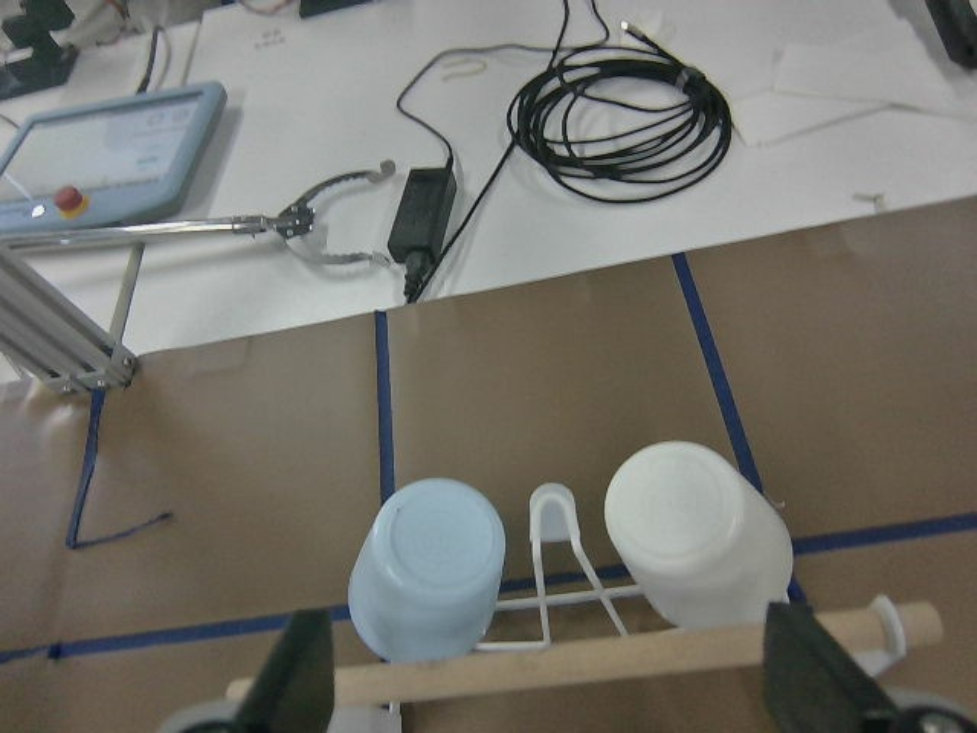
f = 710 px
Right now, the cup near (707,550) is 19cm from the gripper tips.
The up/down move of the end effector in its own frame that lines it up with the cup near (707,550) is 5cm down.
